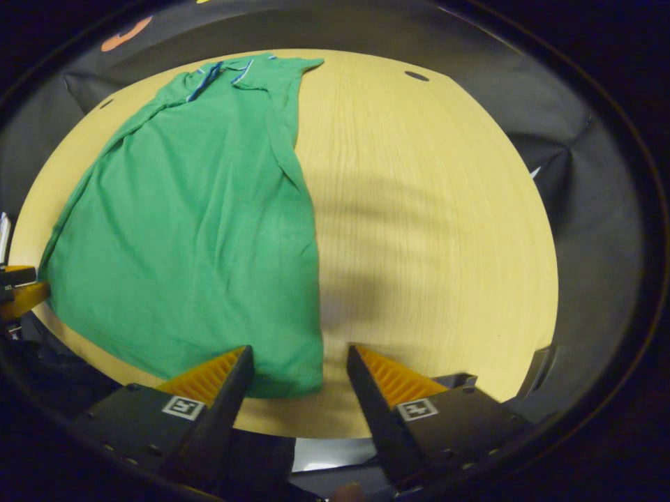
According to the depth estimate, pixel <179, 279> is 127 mm from the camera.
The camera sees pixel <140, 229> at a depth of 133 mm.
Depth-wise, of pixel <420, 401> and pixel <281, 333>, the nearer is pixel <420, 401>.
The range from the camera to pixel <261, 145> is 176 mm.
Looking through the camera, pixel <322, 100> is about 226 mm away.
